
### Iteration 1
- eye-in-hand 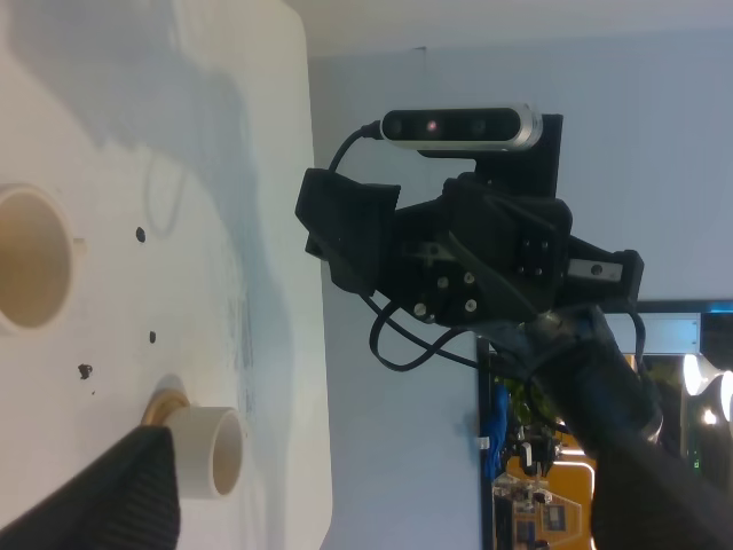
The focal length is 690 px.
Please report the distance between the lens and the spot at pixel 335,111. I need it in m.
I'd estimate 0.95 meters.

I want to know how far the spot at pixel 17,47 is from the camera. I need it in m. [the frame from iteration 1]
0.26 meters.


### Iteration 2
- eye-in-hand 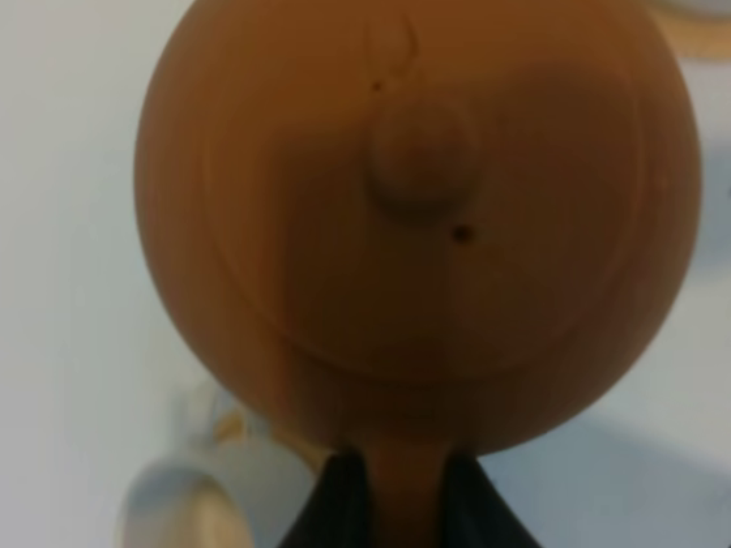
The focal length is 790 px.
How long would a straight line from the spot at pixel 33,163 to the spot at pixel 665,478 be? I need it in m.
About 0.31 meters, straight-line.

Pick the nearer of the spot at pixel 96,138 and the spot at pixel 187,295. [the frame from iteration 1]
The spot at pixel 96,138 sits closer.


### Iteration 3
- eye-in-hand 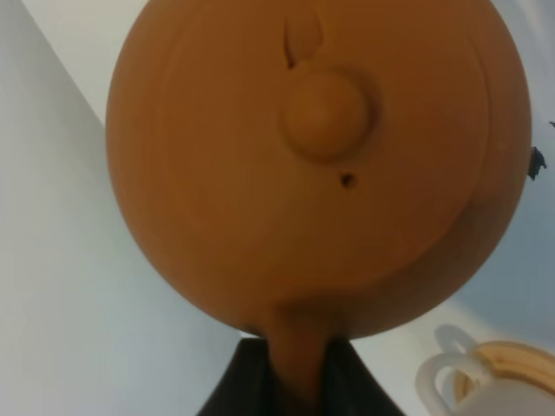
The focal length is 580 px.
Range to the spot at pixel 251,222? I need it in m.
Roughly 0.10 meters.

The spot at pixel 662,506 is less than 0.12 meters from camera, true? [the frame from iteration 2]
no

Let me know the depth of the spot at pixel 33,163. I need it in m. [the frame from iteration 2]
Its depth is about 0.38 meters.

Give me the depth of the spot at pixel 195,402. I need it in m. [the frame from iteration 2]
Depth: 0.31 meters.

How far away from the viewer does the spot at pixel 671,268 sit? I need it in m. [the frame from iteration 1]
It's roughly 0.92 meters from the lens.

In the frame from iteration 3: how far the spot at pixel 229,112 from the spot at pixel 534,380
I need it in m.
Roughly 0.19 meters.

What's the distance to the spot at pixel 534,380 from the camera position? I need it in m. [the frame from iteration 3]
Roughly 0.23 meters from the viewpoint.

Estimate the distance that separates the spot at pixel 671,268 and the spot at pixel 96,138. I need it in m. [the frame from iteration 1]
I get 0.81 meters.

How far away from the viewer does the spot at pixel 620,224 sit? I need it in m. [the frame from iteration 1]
The depth is 0.92 meters.

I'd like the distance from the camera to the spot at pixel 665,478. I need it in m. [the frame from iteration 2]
Its depth is about 0.20 meters.

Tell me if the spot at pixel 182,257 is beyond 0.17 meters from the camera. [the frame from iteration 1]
yes

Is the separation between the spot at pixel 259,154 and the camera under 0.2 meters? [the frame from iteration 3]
yes

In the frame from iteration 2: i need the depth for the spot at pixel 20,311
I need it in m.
It's about 0.38 meters away.

